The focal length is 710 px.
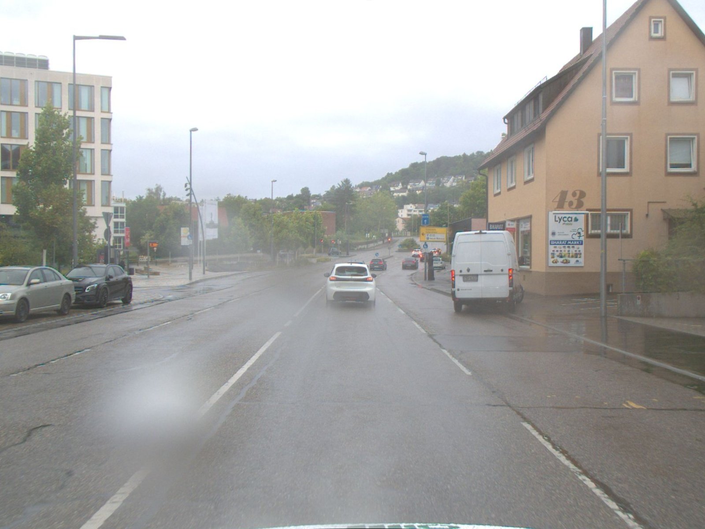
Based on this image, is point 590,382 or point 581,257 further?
point 581,257

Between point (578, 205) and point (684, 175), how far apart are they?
4685mm

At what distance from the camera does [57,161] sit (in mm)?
32725

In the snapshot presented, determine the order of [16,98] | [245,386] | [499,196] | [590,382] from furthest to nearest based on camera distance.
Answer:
1. [16,98]
2. [499,196]
3. [590,382]
4. [245,386]

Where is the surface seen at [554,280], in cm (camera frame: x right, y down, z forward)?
(861, 64, 3017)

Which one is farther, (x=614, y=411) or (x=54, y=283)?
(x=54, y=283)

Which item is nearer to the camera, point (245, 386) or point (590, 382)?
point (245, 386)

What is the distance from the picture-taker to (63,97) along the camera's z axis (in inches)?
3024

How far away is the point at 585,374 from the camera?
9.95 m

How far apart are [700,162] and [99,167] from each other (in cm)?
6455

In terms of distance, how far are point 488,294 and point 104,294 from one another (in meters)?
13.3

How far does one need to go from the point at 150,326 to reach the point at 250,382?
30.1 ft

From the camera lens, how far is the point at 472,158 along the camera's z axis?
190ft

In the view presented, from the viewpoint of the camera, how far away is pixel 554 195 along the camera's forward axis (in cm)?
3009

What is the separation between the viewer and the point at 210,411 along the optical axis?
7303 millimetres

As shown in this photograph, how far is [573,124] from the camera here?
98.6 feet

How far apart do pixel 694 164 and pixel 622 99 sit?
411cm

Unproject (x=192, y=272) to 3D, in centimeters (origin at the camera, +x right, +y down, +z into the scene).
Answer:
(-1188, 58, 5311)

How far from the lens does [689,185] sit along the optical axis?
98.7 feet

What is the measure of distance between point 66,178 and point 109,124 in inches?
1957

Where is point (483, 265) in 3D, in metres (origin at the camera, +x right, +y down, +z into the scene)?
(4.11, 0.02, 22.18)

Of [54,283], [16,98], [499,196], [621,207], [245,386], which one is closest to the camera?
[245,386]

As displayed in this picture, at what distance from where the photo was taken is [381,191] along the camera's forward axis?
59.3 metres
